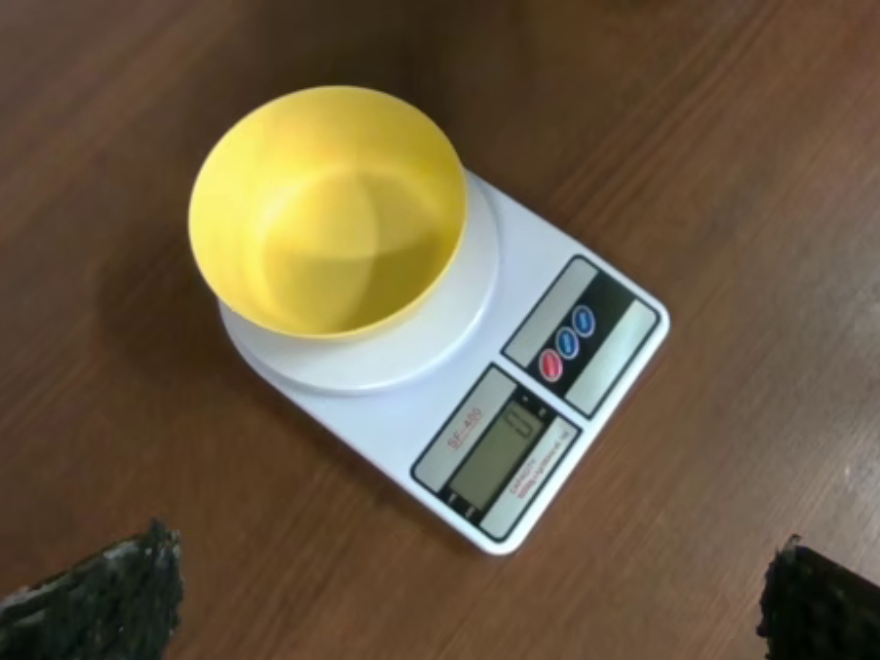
Q: how far are the fingertips from the white scale near [470, 398]? 0.214m
What horizontal-and-vertical displacement aligns the gripper with the pale yellow bowl near [328, 195]? Left: 0.078m and up: 0.003m
How much lateral travel brings the tool tip in line with the display near [513, 435]? Right: 0.015m
tcp to the display near [513, 435] along the approach axis, how far 0.188m
How far does the hand have to reach forward to get level with the pale yellow bowl near [328, 195]? 0.250m
